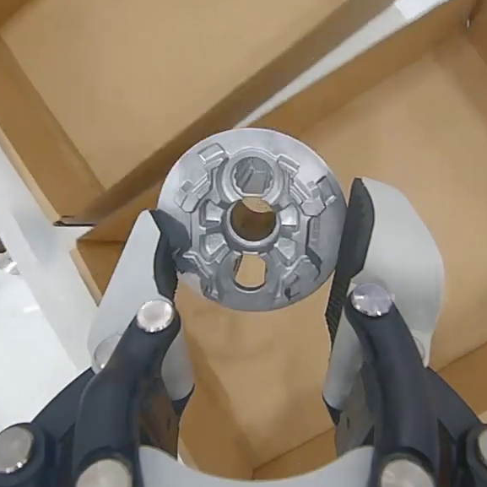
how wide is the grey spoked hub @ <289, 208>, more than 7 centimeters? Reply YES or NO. NO
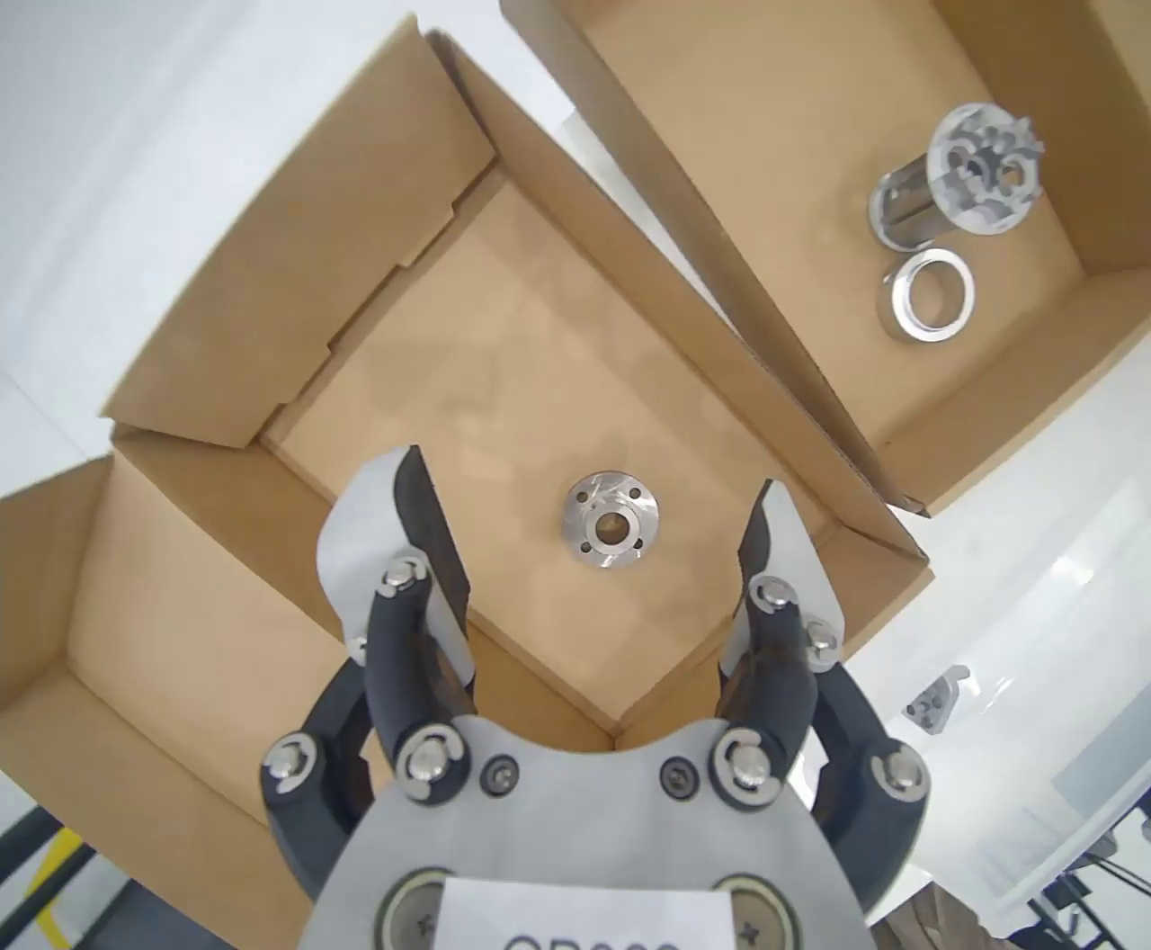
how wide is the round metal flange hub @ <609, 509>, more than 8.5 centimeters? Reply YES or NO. NO
